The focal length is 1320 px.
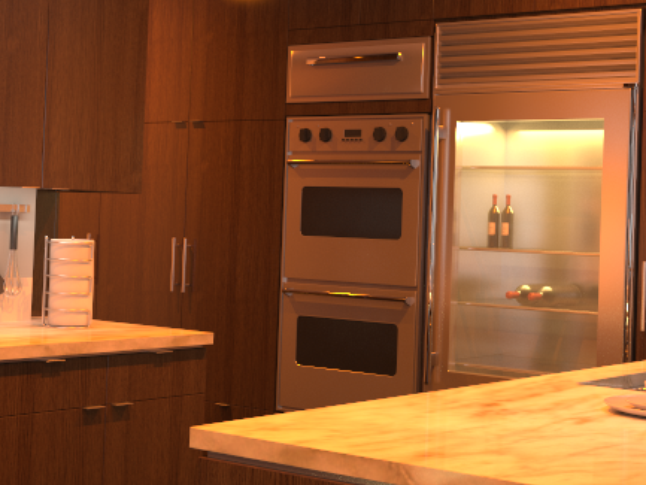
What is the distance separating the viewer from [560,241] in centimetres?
505

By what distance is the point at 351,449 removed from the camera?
2253mm

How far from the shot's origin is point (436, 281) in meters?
5.37

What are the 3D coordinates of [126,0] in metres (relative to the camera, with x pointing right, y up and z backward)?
(-0.68, 0.83, -4.56)

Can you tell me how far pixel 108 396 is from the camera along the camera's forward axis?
4.12m

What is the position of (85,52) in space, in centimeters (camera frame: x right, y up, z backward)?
(-79, 63, -443)

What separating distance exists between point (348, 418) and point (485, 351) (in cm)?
271

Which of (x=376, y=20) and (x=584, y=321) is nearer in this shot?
(x=584, y=321)

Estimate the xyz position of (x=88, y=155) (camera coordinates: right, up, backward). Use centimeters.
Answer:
(-79, 29, -446)

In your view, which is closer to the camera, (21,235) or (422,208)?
(21,235)

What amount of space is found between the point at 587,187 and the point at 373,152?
3.35 ft

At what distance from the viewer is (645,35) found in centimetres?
521

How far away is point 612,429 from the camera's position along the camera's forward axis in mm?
2580

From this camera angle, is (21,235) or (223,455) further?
(21,235)

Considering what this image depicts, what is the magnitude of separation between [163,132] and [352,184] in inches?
46.8

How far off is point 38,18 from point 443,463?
263cm

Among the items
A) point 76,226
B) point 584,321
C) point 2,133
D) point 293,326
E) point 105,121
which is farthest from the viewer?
point 76,226

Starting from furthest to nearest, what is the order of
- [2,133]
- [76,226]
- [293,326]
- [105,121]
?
[76,226], [293,326], [105,121], [2,133]

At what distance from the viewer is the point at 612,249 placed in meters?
4.89

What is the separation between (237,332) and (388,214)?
1000mm

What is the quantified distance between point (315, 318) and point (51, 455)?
6.58 feet

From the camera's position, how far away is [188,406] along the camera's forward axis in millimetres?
4398

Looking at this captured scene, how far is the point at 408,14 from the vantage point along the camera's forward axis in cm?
550
